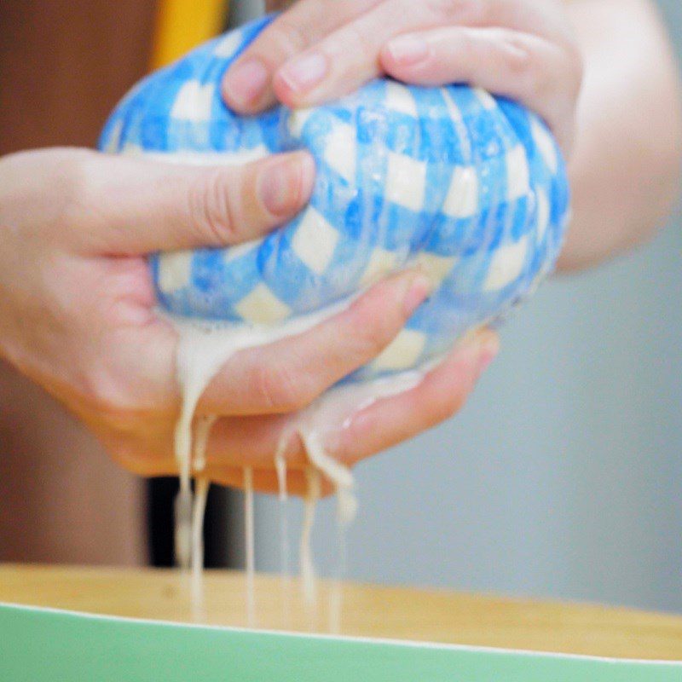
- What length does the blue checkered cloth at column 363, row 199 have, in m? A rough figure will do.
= 0.12
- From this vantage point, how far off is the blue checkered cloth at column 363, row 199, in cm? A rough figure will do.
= 44
